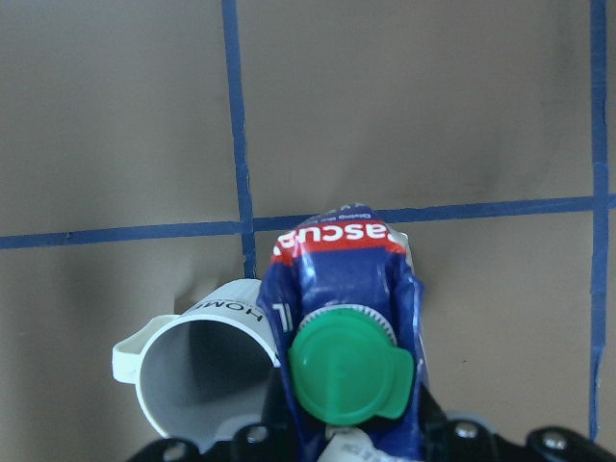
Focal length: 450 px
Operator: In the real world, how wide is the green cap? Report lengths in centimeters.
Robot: Just about 3.5 cm.
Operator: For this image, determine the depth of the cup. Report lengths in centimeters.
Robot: It's 31.5 cm away.
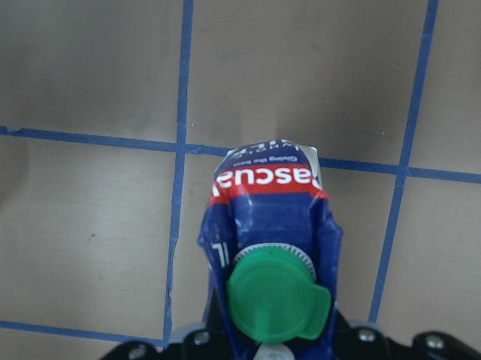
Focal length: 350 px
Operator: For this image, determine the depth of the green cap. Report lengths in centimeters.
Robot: It's 11.7 cm away.
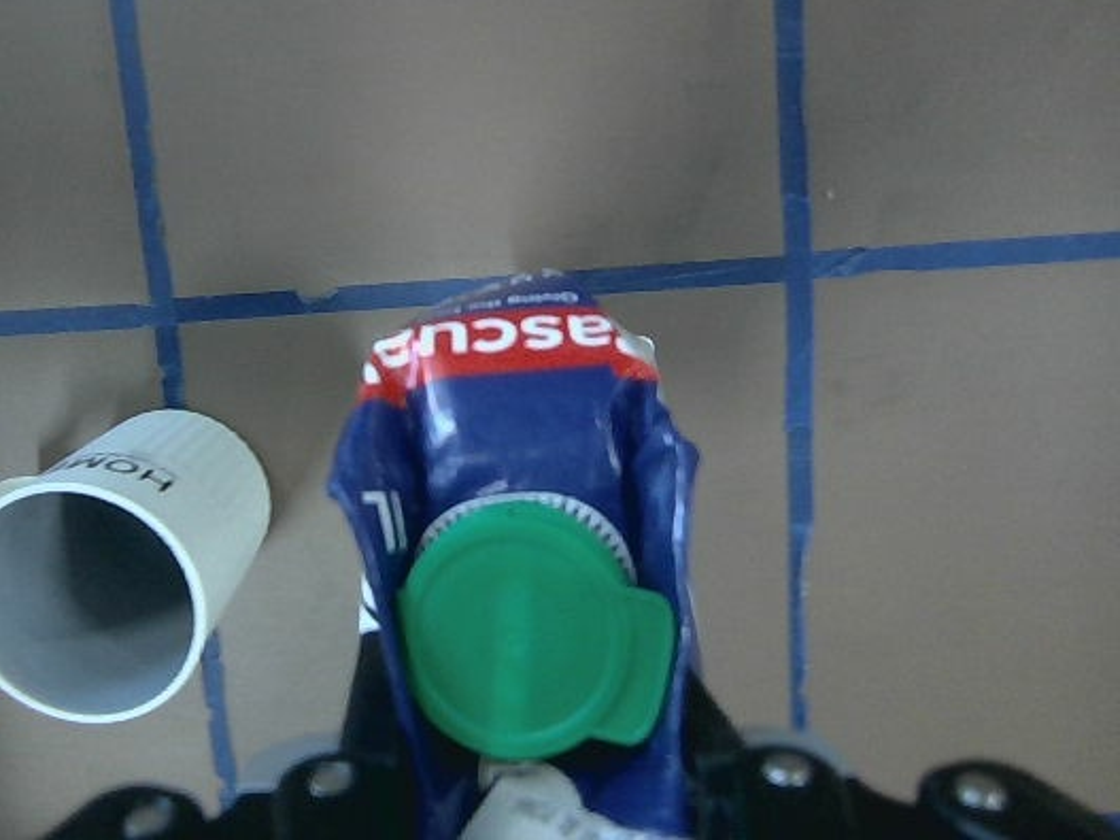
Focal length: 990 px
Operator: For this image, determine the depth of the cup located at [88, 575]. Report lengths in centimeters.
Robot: It's 38.6 cm away.
